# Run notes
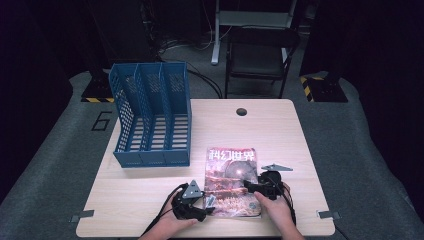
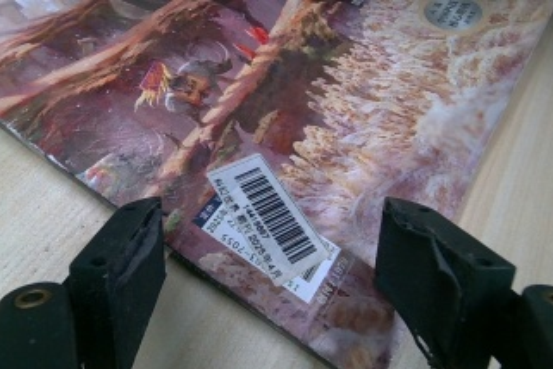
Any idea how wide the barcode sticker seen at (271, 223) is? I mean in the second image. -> 1.9cm
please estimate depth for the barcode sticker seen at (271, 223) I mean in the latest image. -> 11.1cm
